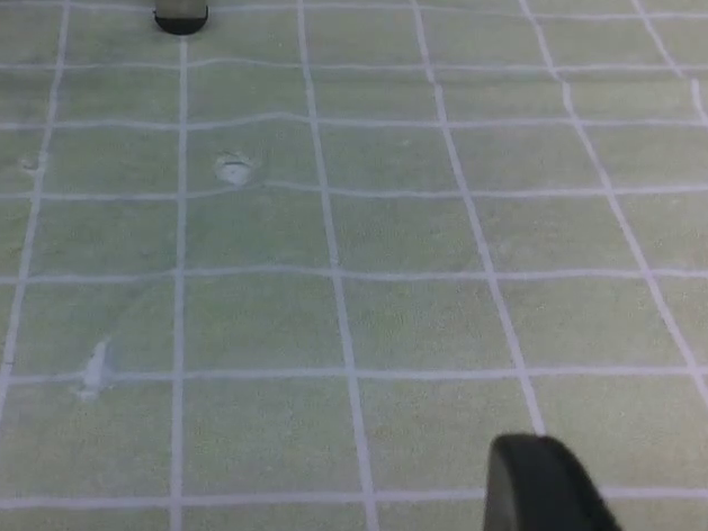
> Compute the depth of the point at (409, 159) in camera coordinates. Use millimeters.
It's about 380 millimeters away.
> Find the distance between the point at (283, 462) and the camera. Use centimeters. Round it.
Approximately 27 centimeters.
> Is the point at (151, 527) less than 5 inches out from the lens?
no
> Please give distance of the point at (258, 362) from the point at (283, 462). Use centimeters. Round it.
My estimate is 4 centimeters.
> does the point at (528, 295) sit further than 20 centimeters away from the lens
yes
